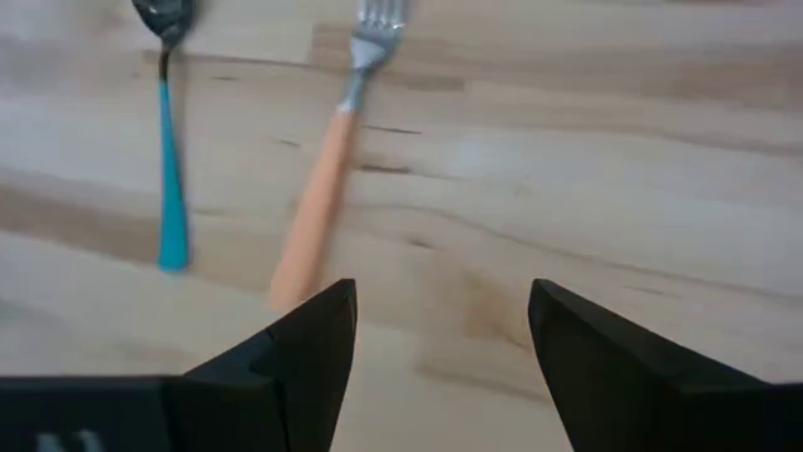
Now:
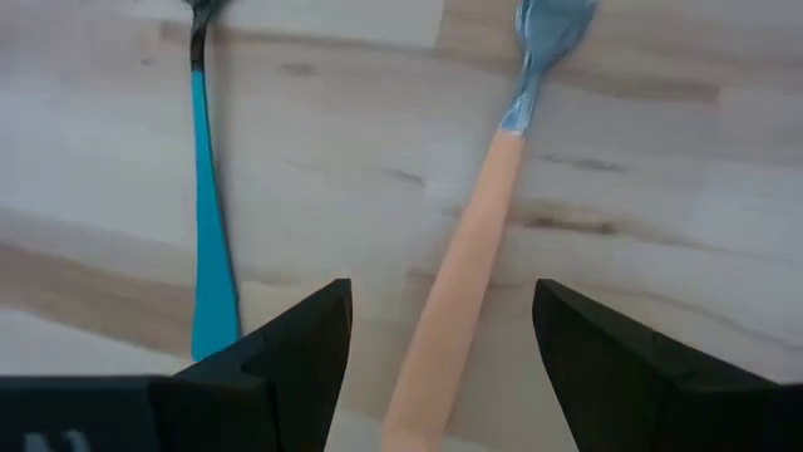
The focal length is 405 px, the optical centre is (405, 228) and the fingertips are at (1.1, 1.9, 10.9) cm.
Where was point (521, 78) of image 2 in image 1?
[351, 80]
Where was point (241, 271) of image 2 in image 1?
[189, 208]
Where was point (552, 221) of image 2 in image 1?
[376, 166]
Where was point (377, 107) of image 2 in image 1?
[272, 100]
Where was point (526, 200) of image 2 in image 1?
[360, 154]
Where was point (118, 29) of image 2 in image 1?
[116, 55]
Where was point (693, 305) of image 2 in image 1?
[453, 214]
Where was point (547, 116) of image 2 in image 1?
[369, 102]
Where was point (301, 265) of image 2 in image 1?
[225, 202]
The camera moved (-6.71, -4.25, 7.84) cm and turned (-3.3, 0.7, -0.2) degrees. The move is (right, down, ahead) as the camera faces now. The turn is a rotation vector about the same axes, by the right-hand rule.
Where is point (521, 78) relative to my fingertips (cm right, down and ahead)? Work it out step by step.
Match in image 1: (351, 80)
Lens distortion: small
Corrected for the turn = (351, 80) rotated by (3.3, -0.7, 0.2) degrees = (345, 52)
Parallax in x = 345 - 521 = -176 px
Pixels from centre = 345 - 405 = -60 px
Depth = (focal length * move right - pixels from centre * move ahead) / parallax = (405 * (-6.71) - (-60) * 7.84) / (-176) = (-2717.55 - (-470.4)) / (-176) = -2247.15 / (-176) = 12.8 cm
Right of the camera = (x - centre x) * depth / focal length = (521 - 405) * 12.8 / 405 = 3.7 cm
Down from the camera = (y - centre y) * depth / focal length = (78 - 228) * 12.8 / 405 = -4.7 cm
Offset = (right, down, depth) - fingertips = (3.7, -4.7, 12.8) - (1.1, 1.9, 10.9) = (2.6, -6.6, 1.9) cm
Between the fingers? no
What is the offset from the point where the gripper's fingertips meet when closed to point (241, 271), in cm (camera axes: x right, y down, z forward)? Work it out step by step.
Match in image 1: (189, 208)
Lens distortion: small
Corrected for the turn = (189, 208) rotated by (3.3, -0.7, 0.2) degrees = (182, 184)
Parallax in y = 184 - 271 = -87 px
Pixels from centre = 184 - 228 = -44 px
Depth = (focal length * move down - pixels from centre * move ahead) / parallax = (405 * (-4.25) - (-44) * 7.84) / (-87) = (-1721.25 - (-344.96)) / (-87) = -1376.29 / (-87) = 15.8 cm
Right of the camera = (x - centre x) * depth / focal length = (241 - 405) * 15.8 / 405 = -6.4 cm
Down from the camera = (y - centre y) * depth / focal length = (271 - 228) * 15.8 / 405 = 1.7 cm
Offset = (right, down, depth) - fingertips = (-6.4, 1.7, 15.8) - (1.1, 1.9, 10.9) = (-7.5, -0.2, 4.9) cm
Between the fingers? no
